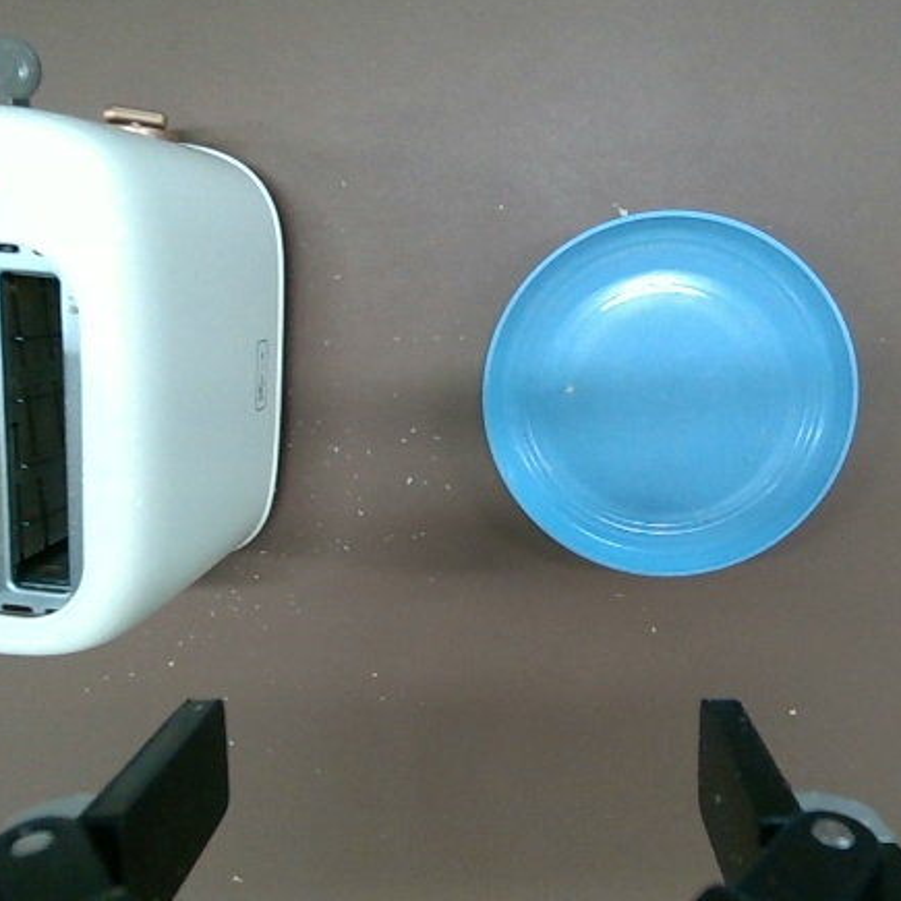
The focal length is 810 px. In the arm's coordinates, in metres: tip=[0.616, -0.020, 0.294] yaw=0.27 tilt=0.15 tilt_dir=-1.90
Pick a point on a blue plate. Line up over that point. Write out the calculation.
Blue plate: pixel (670, 396)
Going straight down, the gripper lands at: (541, 414)
Offset right in the picture ≈ 0.071 m
Offset up in the picture ≈ 0.009 m
Picture right, in the arm's axes = (cos(yaw), sin(yaw)) = (cos(0.27), sin(0.27)) = (0.964, 0.267)
Picture up, in the arm's axes = (-sin(yaw), cos(yaw)) = (-0.267, 0.964)
Move = offset right × picture right + offset up × picture up = 0.071 × (0.964, 0.267) + 0.009 × (-0.267, 0.964) = (0.066, 0.028) m
Goal = tip + move = (0.616, -0.020) + (0.066, 0.028) = (0.682, 0.008) m
Distance to move = √(0.066² + 0.028²) = 0.072 m
Lined up before moving (within 0.02 m)? 0.072 ≥ 0.02, so no
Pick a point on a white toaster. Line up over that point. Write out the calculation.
White toaster: pixel (158, 322)
Going straight down, the gripper lands at: (541, 414)
Offset right in the picture ≈ -0.143 m
Offset up in the picture ≈ 0.068 m
Picture right, in the arm's axes = (cos(yaw), sin(yaw)) = (cos(0.27), sin(0.27)) = (0.964, 0.267)
Picture up, in the arm's axes = (-sin(yaw), cos(yaw)) = (-0.267, 0.964)
Move = offset right × picture right + offset up × picture up = -0.143 × (0.964, 0.267) + 0.068 × (-0.267, 0.964) = (-0.156, 0.027) m
Goal = tip + move = (0.616, -0.020) + (-0.156, 0.027) = (0.460, 0.007) m
Distance to move = √((-0.156)² + 0.027²) = 0.158 m
Lined up before moving (within 0.02 m)? 0.158 ≥ 0.02, so no
